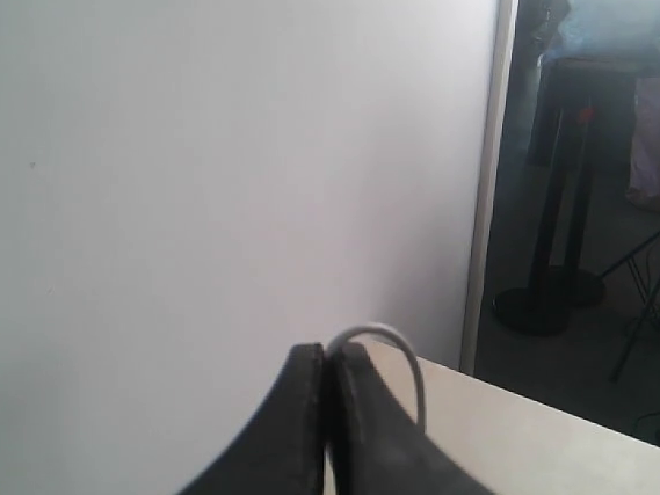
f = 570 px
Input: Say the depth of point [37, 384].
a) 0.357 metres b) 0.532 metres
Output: b
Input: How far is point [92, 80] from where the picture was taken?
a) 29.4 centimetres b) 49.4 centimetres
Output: b
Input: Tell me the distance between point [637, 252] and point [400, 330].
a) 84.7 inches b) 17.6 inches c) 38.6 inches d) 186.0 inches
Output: a
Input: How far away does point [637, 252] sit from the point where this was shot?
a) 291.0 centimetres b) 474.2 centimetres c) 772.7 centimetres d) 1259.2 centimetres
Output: a
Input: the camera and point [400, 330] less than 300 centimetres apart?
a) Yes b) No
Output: a
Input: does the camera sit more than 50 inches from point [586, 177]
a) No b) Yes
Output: b
